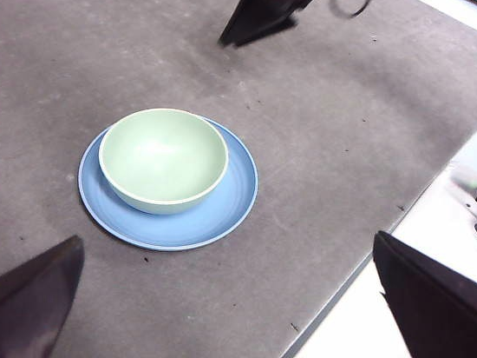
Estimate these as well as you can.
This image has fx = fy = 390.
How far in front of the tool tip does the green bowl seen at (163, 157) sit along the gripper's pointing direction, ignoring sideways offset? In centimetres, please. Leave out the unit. 34.3
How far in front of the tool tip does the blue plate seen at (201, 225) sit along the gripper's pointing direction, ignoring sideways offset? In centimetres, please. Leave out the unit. 27.0
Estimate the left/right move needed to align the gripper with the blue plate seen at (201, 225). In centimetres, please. left 3.3
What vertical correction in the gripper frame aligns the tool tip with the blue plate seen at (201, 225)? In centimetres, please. down 15.7
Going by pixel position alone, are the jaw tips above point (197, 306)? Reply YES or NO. YES
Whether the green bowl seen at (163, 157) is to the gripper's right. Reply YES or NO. NO
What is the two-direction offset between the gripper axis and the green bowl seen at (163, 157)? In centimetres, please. left 8.3 / down 10.7
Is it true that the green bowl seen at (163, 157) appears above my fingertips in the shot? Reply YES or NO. YES
